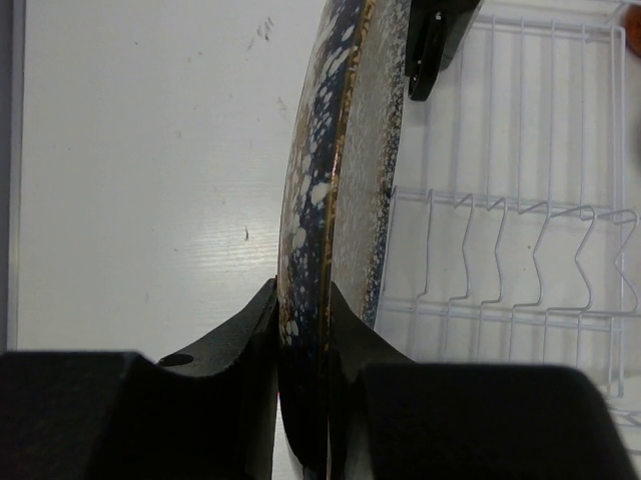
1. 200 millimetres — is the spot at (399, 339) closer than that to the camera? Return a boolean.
False
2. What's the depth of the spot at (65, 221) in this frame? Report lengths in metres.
0.378 metres
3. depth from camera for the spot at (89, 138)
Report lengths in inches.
15.3 inches
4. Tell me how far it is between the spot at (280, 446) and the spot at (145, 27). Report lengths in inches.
17.3 inches
